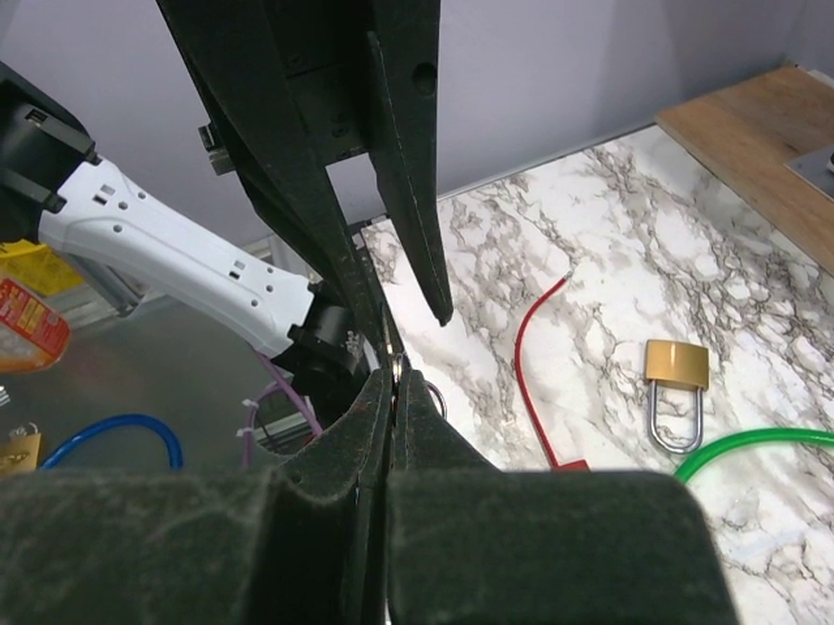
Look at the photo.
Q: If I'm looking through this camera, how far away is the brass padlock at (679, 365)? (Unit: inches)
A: Looks like 19.3 inches.
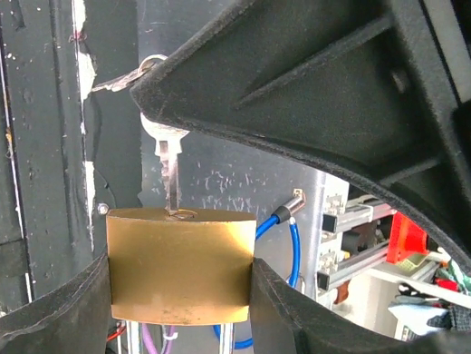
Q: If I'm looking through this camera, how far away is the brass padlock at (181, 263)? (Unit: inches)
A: Looks like 5.2 inches.
